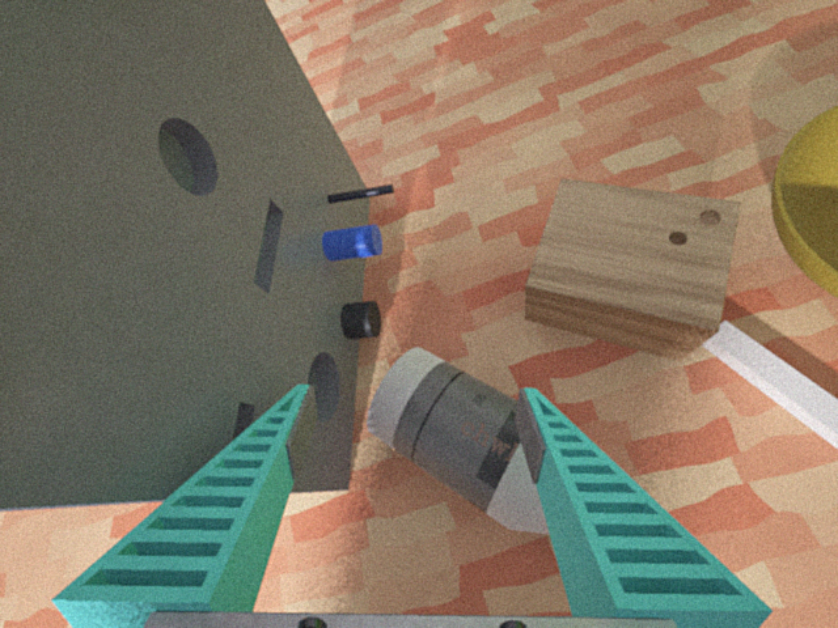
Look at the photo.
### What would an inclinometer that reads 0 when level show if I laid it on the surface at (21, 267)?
90 deg

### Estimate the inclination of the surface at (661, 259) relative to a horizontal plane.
0 deg

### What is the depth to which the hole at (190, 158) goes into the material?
1 cm

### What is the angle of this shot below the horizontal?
63 deg

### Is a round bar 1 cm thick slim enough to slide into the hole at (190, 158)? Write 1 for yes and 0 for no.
1

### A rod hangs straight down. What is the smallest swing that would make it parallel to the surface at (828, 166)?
39 deg

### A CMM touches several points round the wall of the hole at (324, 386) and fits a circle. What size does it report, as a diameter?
3 cm

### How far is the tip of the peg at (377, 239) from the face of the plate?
3 cm

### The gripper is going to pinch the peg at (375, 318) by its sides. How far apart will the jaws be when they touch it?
2 cm

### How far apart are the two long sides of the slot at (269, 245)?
1 cm

